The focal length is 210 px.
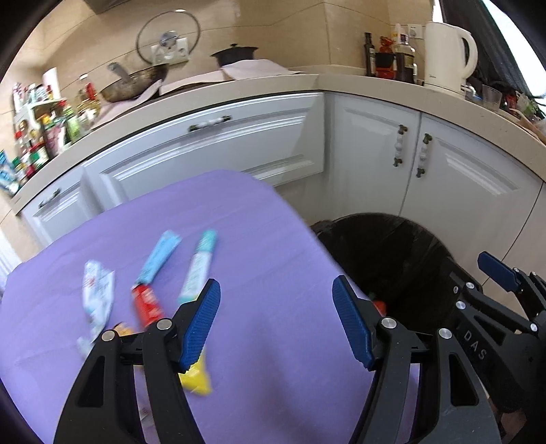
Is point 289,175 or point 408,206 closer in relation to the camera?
point 408,206

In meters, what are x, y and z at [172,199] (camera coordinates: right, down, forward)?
(-0.179, -0.053, 0.331)

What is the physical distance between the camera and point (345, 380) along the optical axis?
0.12 meters

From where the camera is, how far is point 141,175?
484mm

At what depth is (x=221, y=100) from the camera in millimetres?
500

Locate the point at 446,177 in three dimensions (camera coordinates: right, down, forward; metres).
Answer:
(0.409, -0.124, 0.364)

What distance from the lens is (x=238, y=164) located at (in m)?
0.62

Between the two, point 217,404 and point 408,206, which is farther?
point 408,206

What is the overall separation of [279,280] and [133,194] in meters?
0.54

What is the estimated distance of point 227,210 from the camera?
0.29 meters

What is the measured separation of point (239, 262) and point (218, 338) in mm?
84

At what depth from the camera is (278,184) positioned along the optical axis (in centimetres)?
73.3

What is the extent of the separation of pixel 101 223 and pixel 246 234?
310 millimetres

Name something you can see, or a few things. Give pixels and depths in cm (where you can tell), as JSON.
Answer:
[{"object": "yellow scrap", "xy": [197, 376], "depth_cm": 11.7}, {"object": "blue-and-red tube", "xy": [153, 273], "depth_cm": 19.3}, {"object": "white packet", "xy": [97, 293]}, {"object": "teal tube", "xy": [200, 267], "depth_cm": 20.4}, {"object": "purple tabletop", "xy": [273, 239], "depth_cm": 23.4}]

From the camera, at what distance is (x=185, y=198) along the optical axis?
328mm

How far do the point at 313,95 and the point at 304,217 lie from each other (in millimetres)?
548

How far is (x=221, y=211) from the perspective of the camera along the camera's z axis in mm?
286
